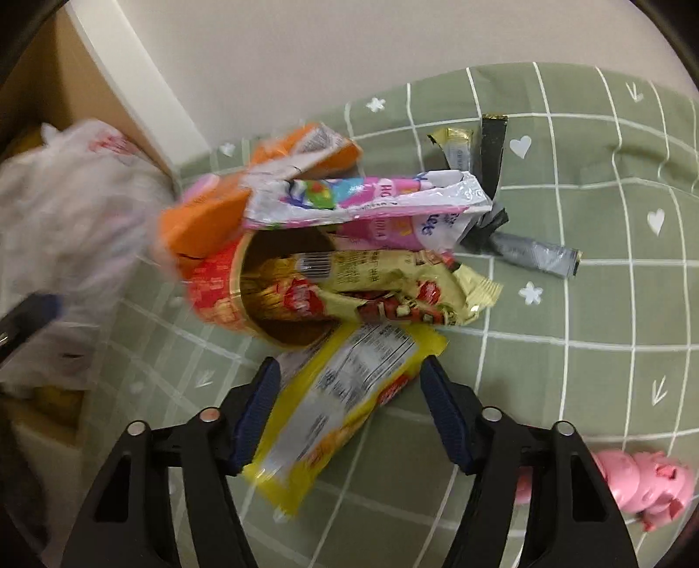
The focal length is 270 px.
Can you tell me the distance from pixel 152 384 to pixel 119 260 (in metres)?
0.120

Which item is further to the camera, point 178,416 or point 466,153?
point 178,416

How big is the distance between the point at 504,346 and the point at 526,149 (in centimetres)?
11.5

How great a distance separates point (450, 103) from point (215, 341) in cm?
23.8

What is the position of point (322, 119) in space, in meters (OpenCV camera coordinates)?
(-0.022, -0.144, 0.191)

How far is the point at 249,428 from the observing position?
0.246 feet

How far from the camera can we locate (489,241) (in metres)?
0.141

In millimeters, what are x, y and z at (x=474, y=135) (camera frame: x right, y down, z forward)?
(78, -99, 135)

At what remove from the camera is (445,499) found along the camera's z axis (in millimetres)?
90

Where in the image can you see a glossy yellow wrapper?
[336,406]

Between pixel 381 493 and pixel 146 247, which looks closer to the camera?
pixel 381 493

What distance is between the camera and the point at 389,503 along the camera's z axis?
9.7 cm

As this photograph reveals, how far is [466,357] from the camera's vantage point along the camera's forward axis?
124 millimetres

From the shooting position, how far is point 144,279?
8.37 inches

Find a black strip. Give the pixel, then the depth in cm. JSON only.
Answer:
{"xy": [494, 143], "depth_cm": 12.3}

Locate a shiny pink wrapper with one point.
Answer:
(371,205)

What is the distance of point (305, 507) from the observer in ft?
0.348

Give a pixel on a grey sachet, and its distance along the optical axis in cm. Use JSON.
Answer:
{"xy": [533, 255], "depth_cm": 12.8}

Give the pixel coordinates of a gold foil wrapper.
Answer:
[385, 293]

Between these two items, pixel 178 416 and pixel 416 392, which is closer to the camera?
pixel 416 392

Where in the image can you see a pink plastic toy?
(638, 485)

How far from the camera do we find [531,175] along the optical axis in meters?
0.124

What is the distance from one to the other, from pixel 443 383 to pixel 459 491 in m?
0.058
